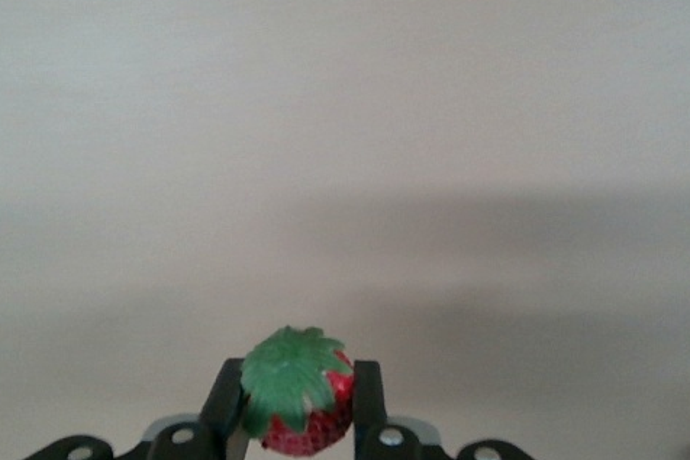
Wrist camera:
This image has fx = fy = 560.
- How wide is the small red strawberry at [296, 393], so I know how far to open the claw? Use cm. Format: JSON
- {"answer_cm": 2.7}
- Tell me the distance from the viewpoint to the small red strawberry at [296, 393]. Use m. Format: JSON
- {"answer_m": 0.134}
